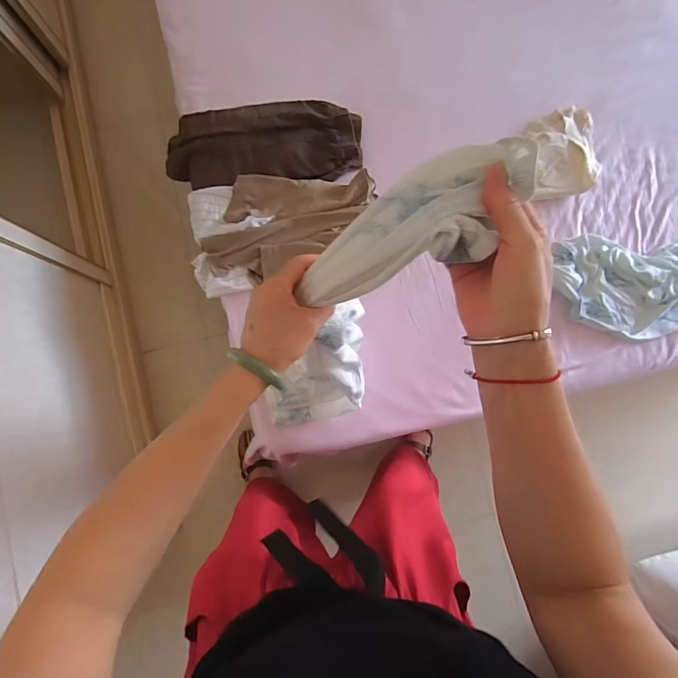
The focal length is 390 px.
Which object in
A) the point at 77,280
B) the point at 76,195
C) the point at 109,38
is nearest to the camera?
the point at 77,280

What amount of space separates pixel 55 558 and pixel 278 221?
714 mm

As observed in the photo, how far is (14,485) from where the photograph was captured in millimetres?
673

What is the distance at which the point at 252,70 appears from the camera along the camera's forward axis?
896 millimetres

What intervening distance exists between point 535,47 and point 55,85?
142.1cm

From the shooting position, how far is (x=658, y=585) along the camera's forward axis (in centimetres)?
115.0

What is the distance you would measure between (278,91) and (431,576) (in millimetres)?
1012

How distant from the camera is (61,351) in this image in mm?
883

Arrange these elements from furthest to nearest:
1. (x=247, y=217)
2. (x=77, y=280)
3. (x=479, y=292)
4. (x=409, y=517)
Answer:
(x=77, y=280) → (x=247, y=217) → (x=409, y=517) → (x=479, y=292)

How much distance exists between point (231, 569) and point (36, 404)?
1.757ft

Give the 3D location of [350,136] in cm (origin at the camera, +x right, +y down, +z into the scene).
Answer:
(2.5, -45.2, 87.5)

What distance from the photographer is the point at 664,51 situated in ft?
3.26

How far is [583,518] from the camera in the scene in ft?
0.95

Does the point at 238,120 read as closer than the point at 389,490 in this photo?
No

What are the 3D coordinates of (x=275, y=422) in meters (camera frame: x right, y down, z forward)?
(-0.135, 0.177, 0.829)

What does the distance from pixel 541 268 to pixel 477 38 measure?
40.94 inches

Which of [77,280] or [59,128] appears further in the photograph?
[59,128]

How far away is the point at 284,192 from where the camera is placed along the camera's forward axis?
2.847ft

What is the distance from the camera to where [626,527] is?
172.8 centimetres

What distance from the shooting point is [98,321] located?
1081 mm

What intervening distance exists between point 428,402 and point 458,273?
57.6cm

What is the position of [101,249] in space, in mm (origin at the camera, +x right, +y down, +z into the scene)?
(-731, -274, 1209)
